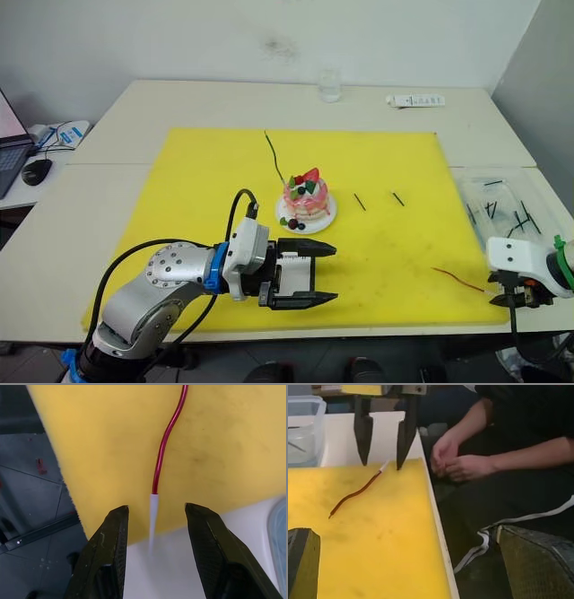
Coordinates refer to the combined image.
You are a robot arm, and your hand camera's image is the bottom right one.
[request] Would you say the person at (x=554, y=412) lies more than 50 cm from where the camera is?
(a) No
(b) Yes
[reply] (b) Yes
[request] please estimate depth for the surface at (x=364, y=435)
(a) 23.1 cm
(b) 14.7 cm
(c) 36.2 cm
[reply] (c) 36.2 cm
[request] Is the surface at (x=462, y=501) out past 200 cm from the camera?
(a) No
(b) Yes
[reply] (a) No
[request] The surface at (x=529, y=556) is how far from the camera?
(a) 8.6 cm
(b) 5.8 cm
[reply] (a) 8.6 cm
[request] please estimate depth for the surface at (x=558, y=584)
(a) 5.0 cm
(b) 7.2 cm
[reply] (b) 7.2 cm
